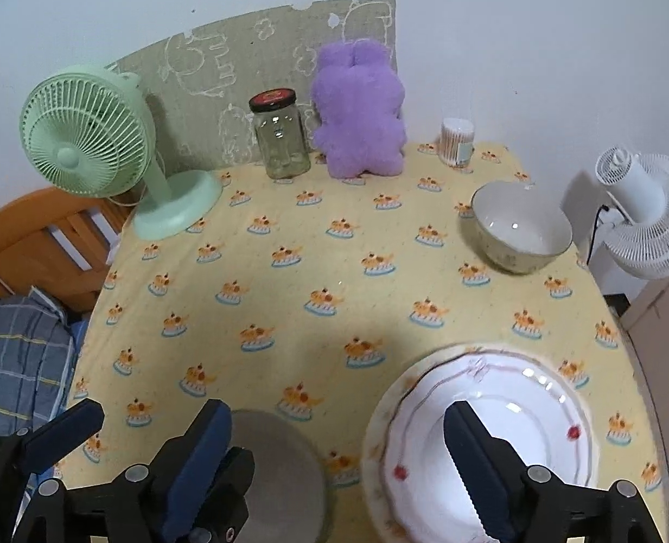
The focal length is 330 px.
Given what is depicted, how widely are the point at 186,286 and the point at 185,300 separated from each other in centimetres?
2.3

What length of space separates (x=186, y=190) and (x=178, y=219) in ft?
0.22

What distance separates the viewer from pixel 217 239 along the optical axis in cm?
46.5

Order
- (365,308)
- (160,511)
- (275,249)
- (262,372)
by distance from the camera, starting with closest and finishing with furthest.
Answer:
(160,511) → (262,372) → (365,308) → (275,249)

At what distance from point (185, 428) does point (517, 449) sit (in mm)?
318

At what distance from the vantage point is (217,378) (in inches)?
12.76

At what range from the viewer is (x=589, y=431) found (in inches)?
7.71

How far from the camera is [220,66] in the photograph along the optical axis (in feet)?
1.50

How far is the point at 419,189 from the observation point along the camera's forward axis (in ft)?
1.59

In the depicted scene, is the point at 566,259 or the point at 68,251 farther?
the point at 68,251

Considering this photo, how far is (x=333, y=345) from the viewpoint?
336 millimetres

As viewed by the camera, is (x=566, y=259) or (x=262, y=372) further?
(x=566, y=259)

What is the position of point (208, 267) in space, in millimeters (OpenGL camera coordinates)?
(-170, 8, -431)

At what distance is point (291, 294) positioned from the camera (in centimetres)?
38.5

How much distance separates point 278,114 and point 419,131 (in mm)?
266

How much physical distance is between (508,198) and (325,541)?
0.42m

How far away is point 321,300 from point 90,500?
0.33m

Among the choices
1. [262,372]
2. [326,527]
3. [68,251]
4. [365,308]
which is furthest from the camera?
[68,251]

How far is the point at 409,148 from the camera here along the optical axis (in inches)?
22.36

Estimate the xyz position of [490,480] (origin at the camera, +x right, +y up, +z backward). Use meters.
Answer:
(0.040, -0.052, -0.066)

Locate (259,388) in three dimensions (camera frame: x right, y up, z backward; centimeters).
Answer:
(-7.5, -11.5, -31.3)

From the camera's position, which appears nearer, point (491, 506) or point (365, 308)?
point (491, 506)

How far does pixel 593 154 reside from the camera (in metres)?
0.57
